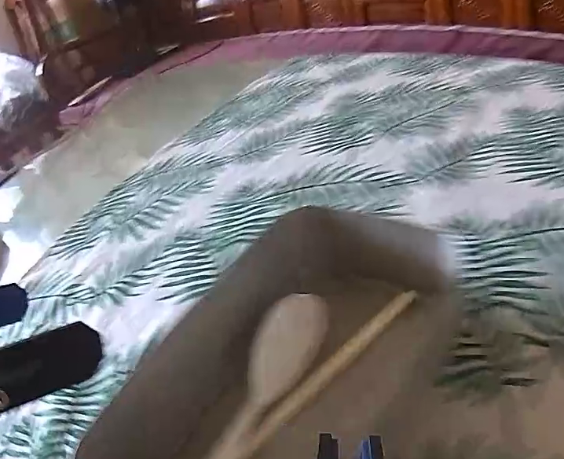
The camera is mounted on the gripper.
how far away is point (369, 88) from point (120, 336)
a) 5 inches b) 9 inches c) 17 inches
c
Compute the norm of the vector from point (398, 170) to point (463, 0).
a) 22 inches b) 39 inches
b
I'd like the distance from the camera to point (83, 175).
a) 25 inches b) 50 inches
a
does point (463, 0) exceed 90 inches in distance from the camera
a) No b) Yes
a
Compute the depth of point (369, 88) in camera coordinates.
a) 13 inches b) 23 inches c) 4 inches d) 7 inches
b
